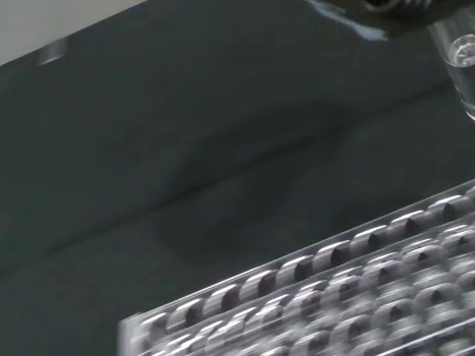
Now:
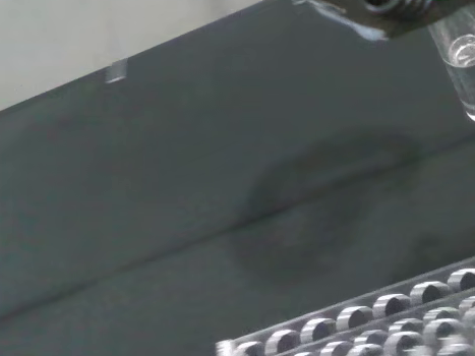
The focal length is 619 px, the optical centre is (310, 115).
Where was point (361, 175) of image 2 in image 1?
[287, 145]
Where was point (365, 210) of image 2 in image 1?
[289, 179]
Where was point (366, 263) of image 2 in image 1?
[288, 232]
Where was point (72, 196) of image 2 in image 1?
[0, 181]
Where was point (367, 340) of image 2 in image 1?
[277, 303]
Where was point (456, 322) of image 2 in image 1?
[360, 280]
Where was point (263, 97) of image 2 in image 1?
[194, 73]
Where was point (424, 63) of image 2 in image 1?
[352, 33]
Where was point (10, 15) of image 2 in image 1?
out of view
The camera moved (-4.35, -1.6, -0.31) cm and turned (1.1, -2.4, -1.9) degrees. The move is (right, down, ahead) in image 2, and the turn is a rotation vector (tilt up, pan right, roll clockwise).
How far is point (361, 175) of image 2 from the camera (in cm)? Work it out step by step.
Same point in image 1: (287, 145)
Lens distortion: small
Without the rotation = (287, 145) rotated by (-1.1, 2.4, 1.9) degrees = (312, 157)
Parallax in x = 312 - 361 = -49 px
Pixels from centre = 312 - 310 = 2 px
Depth = (focal length * move right - pixels from centre * move ahead) / parallax = (619 * (-4.35) - 2 * (-0.31)) / (-49) = (-2692.65 - (-0.62)) / (-49) = -2692.03 / (-49) = 54.9 cm
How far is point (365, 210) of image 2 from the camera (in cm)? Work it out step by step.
Same point in image 1: (289, 179)
Lens distortion: small
Without the rotation = (289, 179) rotated by (-1.1, 2.4, 1.9) degrees = (313, 191)
Parallax in x = 313 - 365 = -52 px
Pixels from centre = 313 - 310 = 3 px
Depth = (focal length * move right - pixels from centre * move ahead) / parallax = (619 * (-4.35) - 3 * (-0.31)) / (-52) = (-2692.65 - (-0.93)) / (-52) = -2691.72 / (-52) = 51.8 cm
